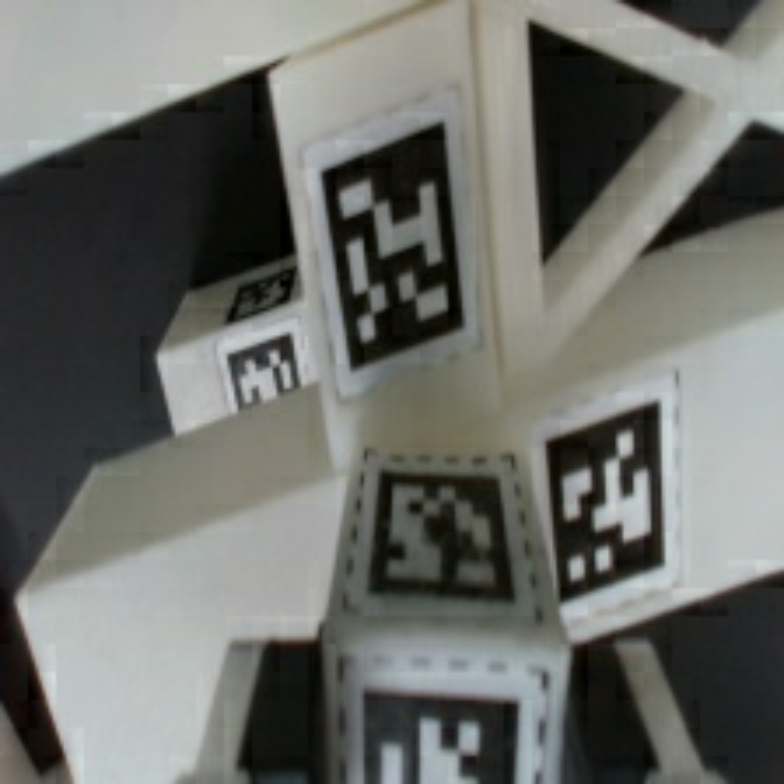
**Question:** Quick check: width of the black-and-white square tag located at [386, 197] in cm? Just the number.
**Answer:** 2.4

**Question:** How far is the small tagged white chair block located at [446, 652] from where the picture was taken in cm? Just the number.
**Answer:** 6.5

